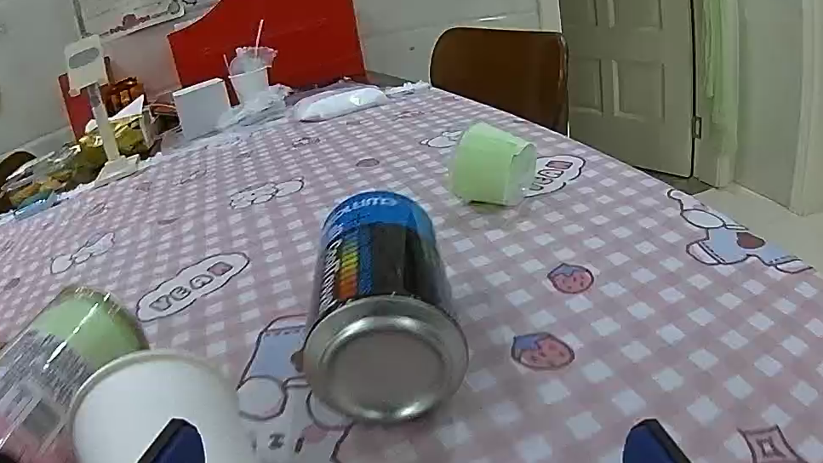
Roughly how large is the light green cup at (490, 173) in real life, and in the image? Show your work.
Real size ≈ 5.7 cm
Endpoints: (478, 204), (507, 131)
Size in the image = √((507 - 478)² + (204 - 131)²) = 79 px
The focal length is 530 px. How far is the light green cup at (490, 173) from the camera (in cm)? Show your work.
Distance from the camera = focal length · real size / size in the image = 530 · 5.7 / 79 = 38.2 cm
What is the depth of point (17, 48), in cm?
94.9
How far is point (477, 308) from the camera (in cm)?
28.4
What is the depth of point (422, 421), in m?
0.22
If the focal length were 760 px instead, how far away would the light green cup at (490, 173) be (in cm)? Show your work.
Distance from the camera = focal length · real size / size in the image = 760 · 5.7 / 79 = 54.8 cm
